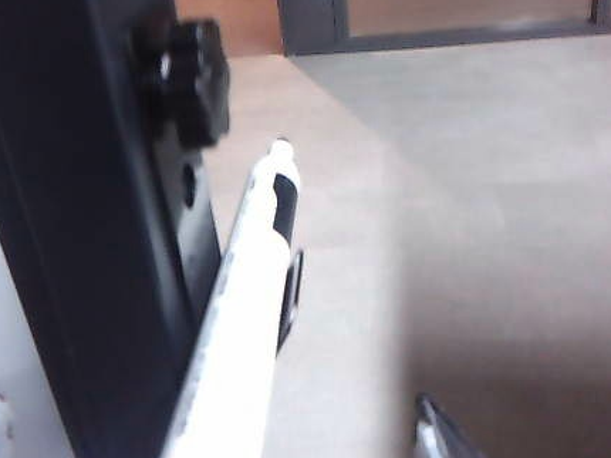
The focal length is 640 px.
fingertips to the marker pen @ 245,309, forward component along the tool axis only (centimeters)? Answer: 2.9 cm
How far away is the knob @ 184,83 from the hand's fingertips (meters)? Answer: 0.050 m
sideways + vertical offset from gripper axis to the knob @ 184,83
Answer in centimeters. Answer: left: 0.7 cm; up: 3.6 cm
